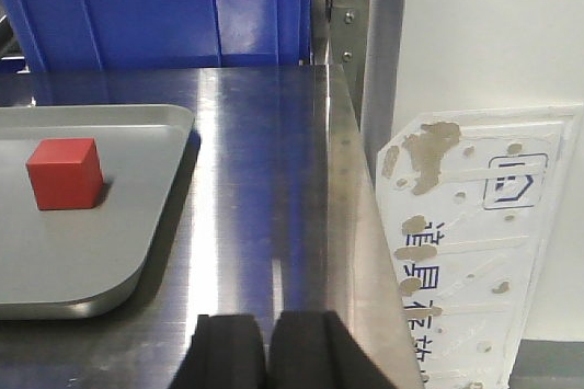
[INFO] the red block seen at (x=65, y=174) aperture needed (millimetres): 47
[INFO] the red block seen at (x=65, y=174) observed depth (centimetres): 35
